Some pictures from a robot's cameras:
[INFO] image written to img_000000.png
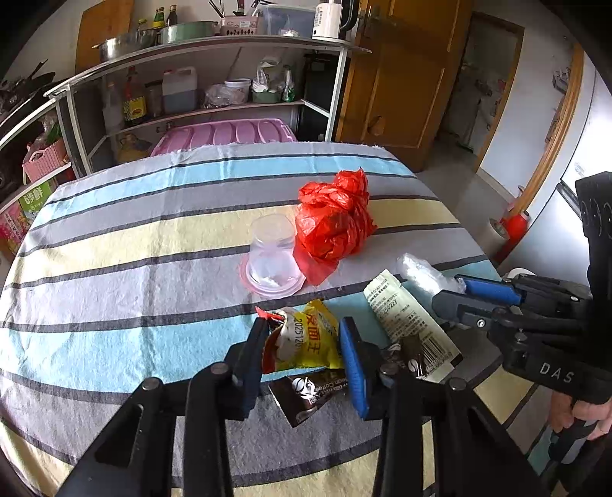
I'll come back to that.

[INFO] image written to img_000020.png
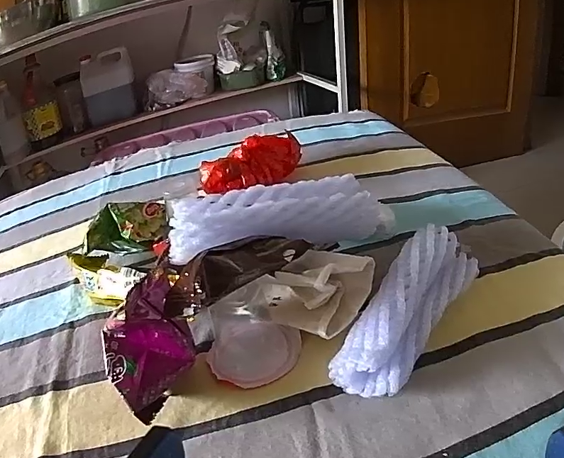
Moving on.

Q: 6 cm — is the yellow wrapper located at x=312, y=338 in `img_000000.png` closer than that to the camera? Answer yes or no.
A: No.
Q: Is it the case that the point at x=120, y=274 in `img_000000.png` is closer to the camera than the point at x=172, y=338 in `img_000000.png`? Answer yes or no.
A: No.
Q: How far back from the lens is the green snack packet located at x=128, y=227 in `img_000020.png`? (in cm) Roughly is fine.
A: Estimated at 30 cm.
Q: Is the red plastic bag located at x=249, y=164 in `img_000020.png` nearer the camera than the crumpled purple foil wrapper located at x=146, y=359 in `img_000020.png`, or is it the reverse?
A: The crumpled purple foil wrapper.
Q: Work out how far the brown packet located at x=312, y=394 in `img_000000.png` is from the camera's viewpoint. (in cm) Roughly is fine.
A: Somewhere near 10 cm.
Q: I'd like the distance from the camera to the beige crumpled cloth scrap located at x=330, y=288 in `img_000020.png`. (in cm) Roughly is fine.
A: I'd say 20 cm.
